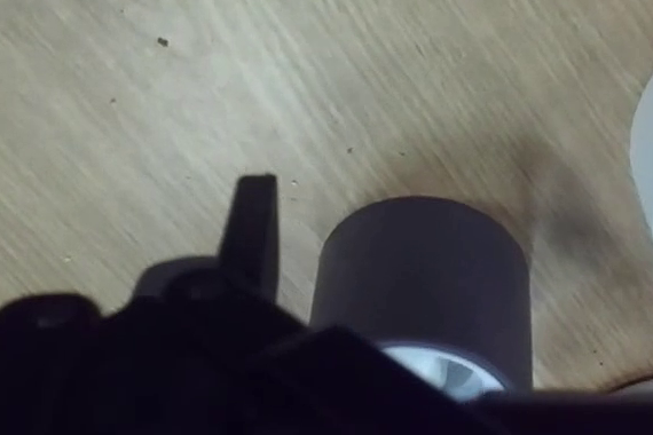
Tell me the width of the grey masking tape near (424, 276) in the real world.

9.2 centimeters

